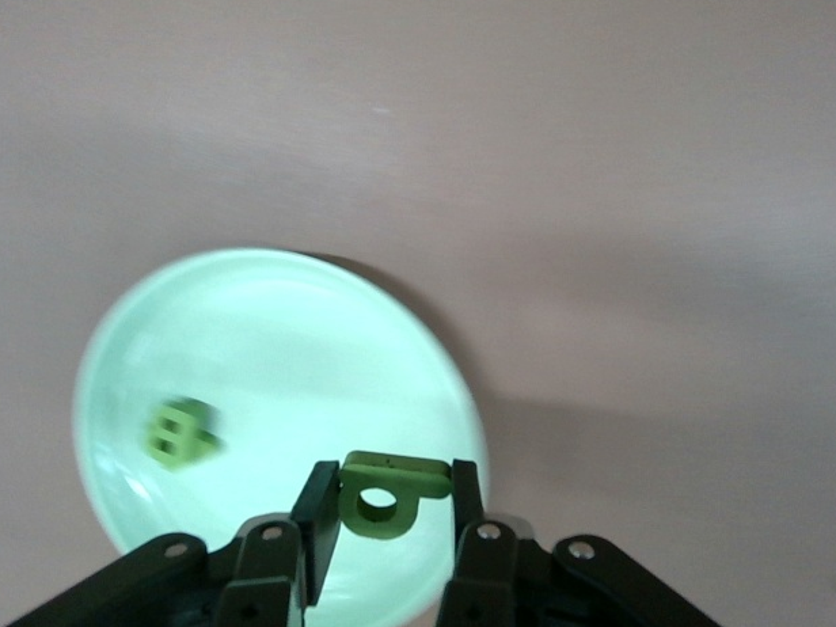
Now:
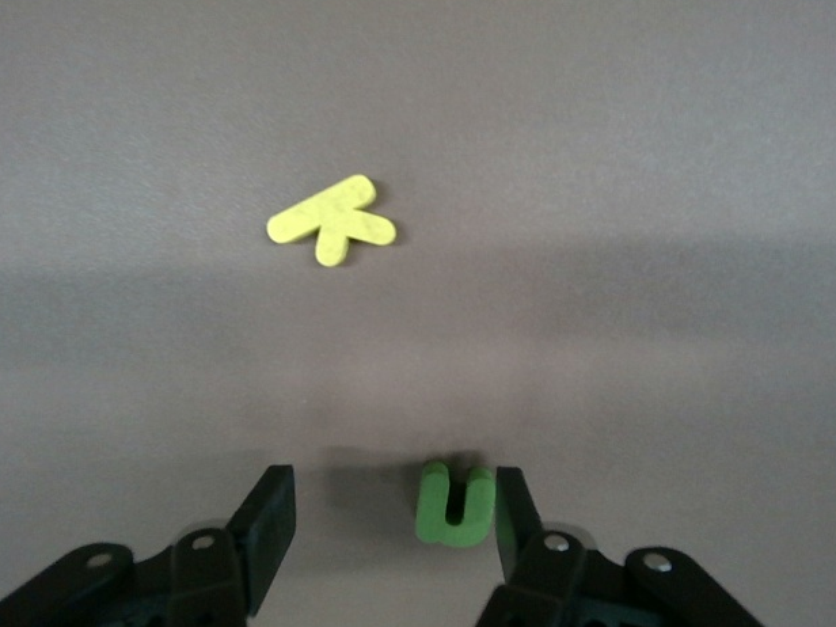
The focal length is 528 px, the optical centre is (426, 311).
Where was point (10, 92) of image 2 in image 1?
[712, 465]
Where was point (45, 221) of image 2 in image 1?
[699, 538]
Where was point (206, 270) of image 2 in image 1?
[794, 596]
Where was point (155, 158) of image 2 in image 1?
[789, 526]
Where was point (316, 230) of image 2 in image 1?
out of view
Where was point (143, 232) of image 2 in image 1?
[761, 563]
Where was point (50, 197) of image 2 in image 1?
[709, 527]
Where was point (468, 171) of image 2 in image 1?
out of view
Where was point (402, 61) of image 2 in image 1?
out of view
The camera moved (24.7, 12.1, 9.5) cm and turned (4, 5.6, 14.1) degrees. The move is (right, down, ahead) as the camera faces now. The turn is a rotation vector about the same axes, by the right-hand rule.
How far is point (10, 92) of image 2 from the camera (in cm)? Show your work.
In image 1: (712, 465)
Lens distortion: small
Corrected for the turn = (712, 465) rotated by (-4, -5.6, -14.1) degrees = (685, 430)
Shift in x = 685 − 10 = 675 px
Pixels from centre = 685 − 426 = 259 px
Depth = (focal length × move right − pixels from centre × move ahead) / shift = (528 × 24.7 − 259 × 9.5) / 675 = (13041.6 − 2460.5) / 675 = 10581.1 / 675 = 15.7 cm
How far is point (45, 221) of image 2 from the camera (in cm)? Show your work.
In image 1: (699, 538)
Lens distortion: small
Corrected for the turn = (699, 538) rotated by (-4, -5.6, -14.1) degrees = (693, 504)
Shift in x = 693 − 45 = 648 px
Pixels from centre = 693 − 426 = 267 px
Depth = (focal length × move right − pixels from centre × move ahead) / shift = (528 × 24.7 − 267 × 9.5) / 648 = (13041.6 − 2536.5) / 648 = 10505.1 / 648 = 16.2 cm
